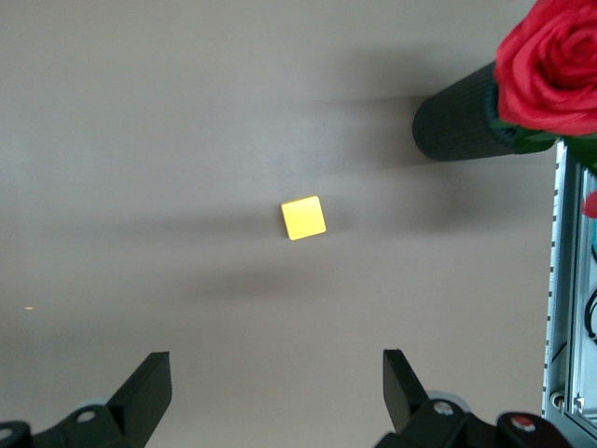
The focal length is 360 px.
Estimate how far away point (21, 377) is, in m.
0.53
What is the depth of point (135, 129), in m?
0.50
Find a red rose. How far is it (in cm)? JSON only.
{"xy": [549, 56], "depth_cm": 25.5}
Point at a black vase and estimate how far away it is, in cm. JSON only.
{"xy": [457, 122], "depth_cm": 39.2}
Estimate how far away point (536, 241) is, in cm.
54.9
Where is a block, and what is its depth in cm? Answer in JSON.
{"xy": [303, 217], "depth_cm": 47.9}
